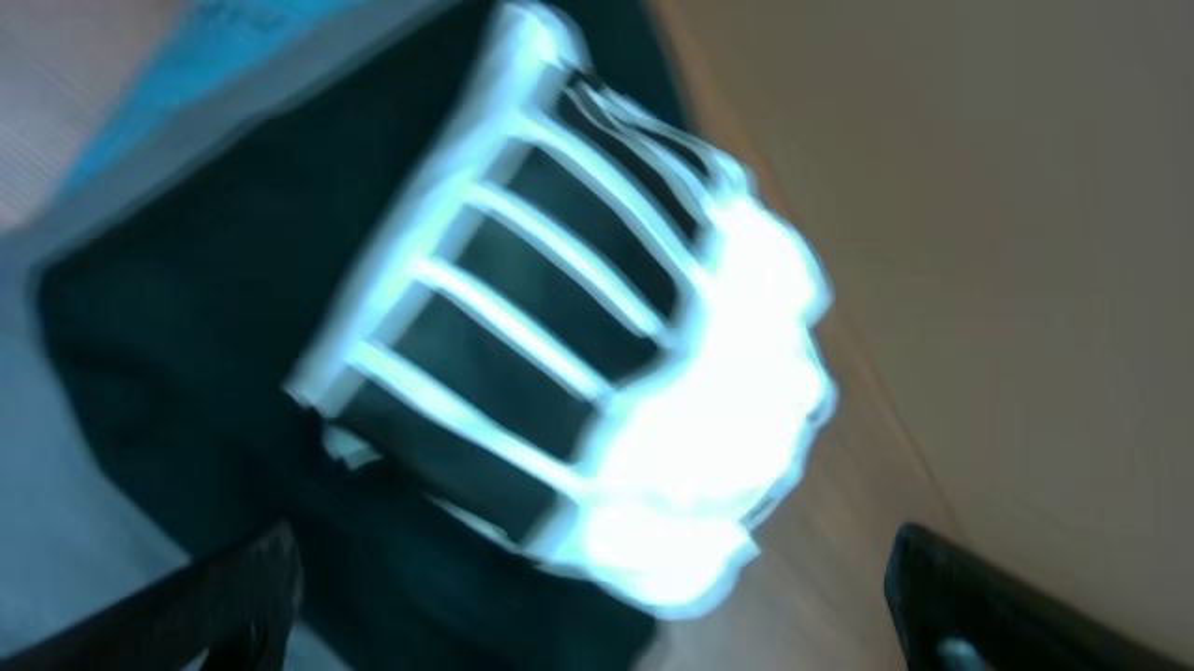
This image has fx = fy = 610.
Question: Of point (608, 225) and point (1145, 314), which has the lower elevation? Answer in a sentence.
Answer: Point (608, 225) is lower.

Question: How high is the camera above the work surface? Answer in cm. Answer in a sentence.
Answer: The camera is at 29.0 centimetres.

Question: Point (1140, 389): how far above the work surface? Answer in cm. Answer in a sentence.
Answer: Its height is 21.1 centimetres.

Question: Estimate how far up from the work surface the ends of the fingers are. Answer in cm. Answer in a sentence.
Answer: The tips are 21.8 centimetres up.

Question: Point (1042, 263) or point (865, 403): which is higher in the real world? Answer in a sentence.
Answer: Point (1042, 263) is higher.

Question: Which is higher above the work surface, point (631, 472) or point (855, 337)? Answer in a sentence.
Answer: It's point (631, 472).

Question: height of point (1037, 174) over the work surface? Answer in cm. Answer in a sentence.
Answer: It's 18.0 centimetres up.

